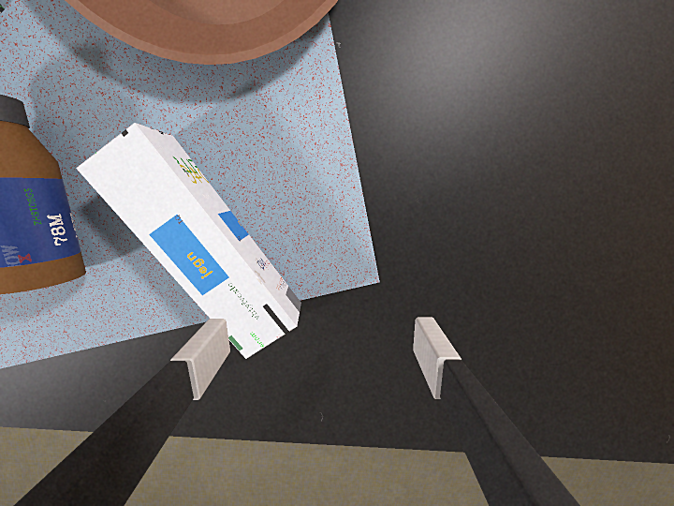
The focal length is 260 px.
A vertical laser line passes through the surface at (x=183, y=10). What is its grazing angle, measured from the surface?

90°.

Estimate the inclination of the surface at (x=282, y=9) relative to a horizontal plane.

33°.

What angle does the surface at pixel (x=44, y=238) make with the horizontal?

67°.

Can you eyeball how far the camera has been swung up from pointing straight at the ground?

14°.

